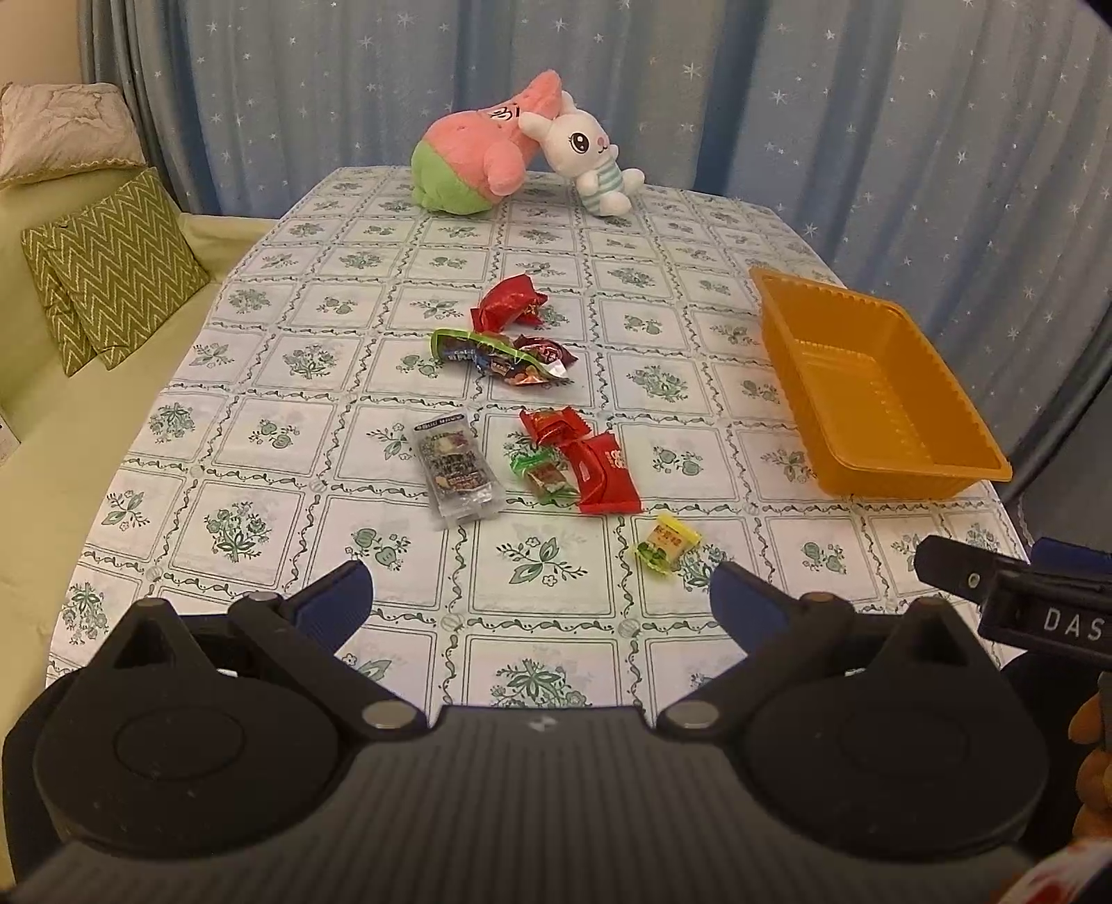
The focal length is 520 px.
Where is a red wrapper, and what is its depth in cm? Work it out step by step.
Position in the image: (511, 300)
Endpoints: (504, 279), (511, 322)
Apparent size = sqrt((511 - 504)**2 + (322 - 279)**2) = 44 px
Actual size ~ 4.0 cm
Depth = focal length * actual size / apparent size = 520 * 4.0 / 44 = 47.3 cm
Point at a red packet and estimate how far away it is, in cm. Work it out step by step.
Position in the image: (608, 491)
Endpoints: (589, 438), (612, 513)
Apparent size = sqrt((612 - 589)**2 + (513 - 438)**2) = 78 px
Actual size ~ 5.3 cm
Depth = focal length * actual size / apparent size = 520 * 5.3 / 78 = 35.3 cm
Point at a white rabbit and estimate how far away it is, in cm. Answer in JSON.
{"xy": [577, 149], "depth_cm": 59.2}
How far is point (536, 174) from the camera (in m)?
0.792
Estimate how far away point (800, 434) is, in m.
0.411
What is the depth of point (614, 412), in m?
0.408
